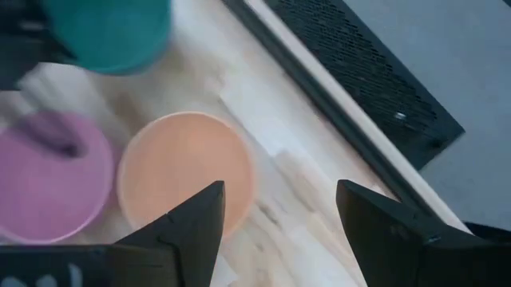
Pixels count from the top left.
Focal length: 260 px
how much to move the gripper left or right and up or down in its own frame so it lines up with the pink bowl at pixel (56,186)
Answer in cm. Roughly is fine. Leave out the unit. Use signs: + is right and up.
[-28, -12]
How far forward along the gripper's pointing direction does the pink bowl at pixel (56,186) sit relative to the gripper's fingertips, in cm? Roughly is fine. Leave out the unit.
21
